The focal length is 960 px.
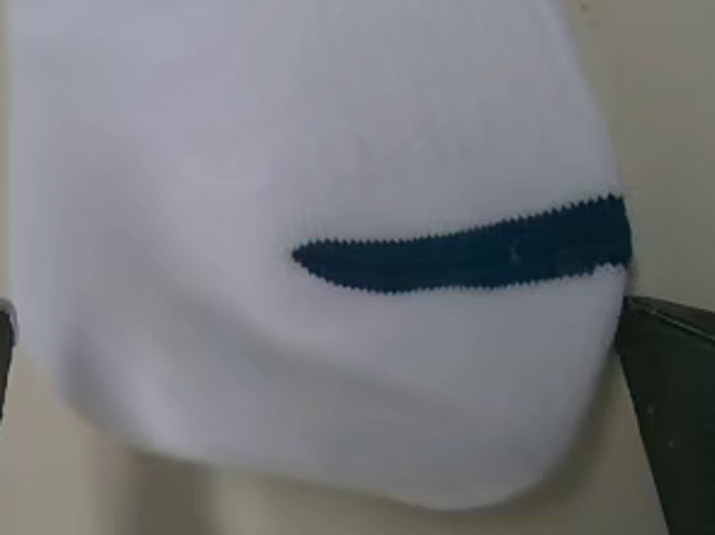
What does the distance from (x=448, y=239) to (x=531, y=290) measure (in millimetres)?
10

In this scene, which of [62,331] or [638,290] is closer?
[638,290]

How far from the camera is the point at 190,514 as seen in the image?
0.129m

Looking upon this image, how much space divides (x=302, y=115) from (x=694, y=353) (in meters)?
0.053

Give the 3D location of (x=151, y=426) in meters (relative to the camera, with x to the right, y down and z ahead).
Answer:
(-0.027, 0.021, 0.125)

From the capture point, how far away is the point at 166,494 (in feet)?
0.431

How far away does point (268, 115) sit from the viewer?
0.120m

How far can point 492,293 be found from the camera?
0.336 ft

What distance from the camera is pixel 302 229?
0.113 m

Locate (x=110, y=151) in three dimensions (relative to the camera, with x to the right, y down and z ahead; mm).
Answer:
(-35, -16, 133)

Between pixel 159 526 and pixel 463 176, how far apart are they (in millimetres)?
64

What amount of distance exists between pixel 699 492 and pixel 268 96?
0.218 feet

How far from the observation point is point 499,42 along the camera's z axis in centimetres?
11.3

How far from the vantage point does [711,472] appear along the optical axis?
0.086 m

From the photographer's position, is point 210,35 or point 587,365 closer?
point 587,365

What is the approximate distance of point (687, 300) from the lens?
104mm

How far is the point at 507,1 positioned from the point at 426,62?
0.012 meters

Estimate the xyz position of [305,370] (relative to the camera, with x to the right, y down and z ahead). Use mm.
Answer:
(-6, 12, 112)

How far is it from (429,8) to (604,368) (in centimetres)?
4.7

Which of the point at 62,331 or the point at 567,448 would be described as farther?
the point at 62,331

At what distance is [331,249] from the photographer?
0.111 metres
